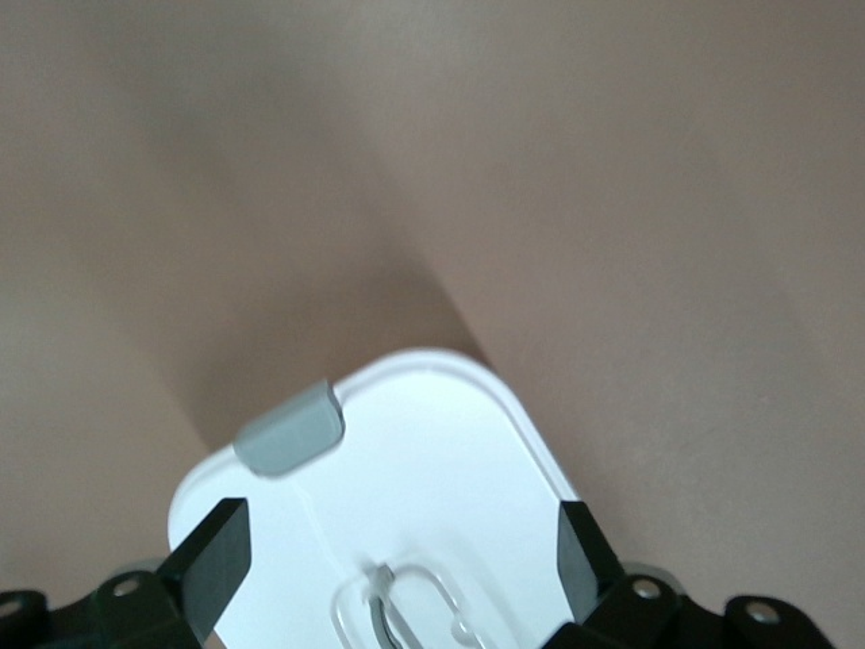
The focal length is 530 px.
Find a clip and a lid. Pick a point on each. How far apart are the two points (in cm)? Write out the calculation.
Clip: at (288, 429), depth ≈ 28.5 cm
Lid: at (446, 461), depth ≈ 28.7 cm
Offset across the image ≈ 8.8 cm
Depth offset = 28.7 - 28.5 = 0.2 cm
Straight-line distance = √(offset across the image² + depth offset²) = √(8.8² + 0.2²) = 8.8 cm
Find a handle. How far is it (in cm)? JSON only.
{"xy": [381, 621], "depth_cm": 30.1}
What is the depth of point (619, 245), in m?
0.41
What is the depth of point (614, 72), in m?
0.39
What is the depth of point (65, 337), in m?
0.46
